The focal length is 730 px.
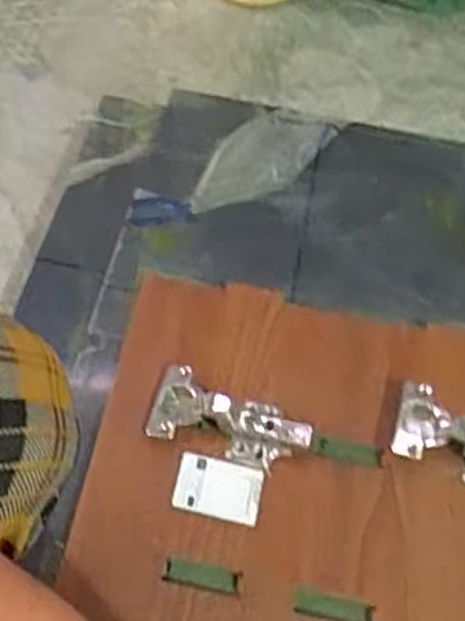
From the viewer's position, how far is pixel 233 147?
0.704 metres

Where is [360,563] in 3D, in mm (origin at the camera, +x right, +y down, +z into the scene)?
(86, 171, 517)

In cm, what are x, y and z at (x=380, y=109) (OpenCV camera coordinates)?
(17.8, -24.6, 90.1)

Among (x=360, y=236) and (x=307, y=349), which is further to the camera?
(x=360, y=236)

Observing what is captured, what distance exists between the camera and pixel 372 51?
2.989ft

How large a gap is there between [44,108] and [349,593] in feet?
2.093

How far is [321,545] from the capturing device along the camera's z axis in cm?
52.1

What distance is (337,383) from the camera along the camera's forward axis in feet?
1.893

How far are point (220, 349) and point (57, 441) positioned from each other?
28.2cm

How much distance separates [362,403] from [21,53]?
0.610 m

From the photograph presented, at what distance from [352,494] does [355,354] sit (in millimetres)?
109

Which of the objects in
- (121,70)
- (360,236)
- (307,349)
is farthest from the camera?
(121,70)

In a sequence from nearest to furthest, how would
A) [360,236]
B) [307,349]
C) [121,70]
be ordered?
[307,349] < [360,236] < [121,70]

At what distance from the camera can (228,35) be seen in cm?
93.7

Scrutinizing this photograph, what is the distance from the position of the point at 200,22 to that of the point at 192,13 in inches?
0.94

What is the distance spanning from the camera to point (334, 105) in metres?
0.899

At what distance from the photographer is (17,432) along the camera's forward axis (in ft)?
0.962

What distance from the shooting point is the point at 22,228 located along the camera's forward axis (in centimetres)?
76.9

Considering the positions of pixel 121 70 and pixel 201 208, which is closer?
pixel 201 208

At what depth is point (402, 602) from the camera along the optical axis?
1.647ft

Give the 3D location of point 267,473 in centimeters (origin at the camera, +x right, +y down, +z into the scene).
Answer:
(2.4, 11.7, 53.8)

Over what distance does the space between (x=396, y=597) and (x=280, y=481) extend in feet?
0.344
